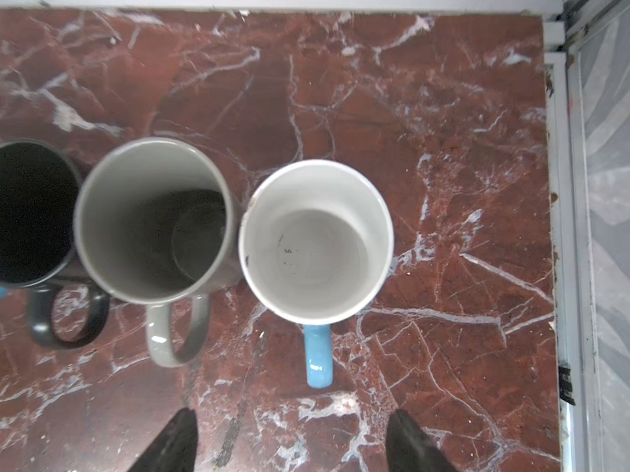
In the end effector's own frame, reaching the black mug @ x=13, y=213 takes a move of 18.2 centimetres to the left, 1.4 centimetres up and 13.4 centimetres forward.
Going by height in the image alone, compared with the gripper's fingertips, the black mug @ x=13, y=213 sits higher.
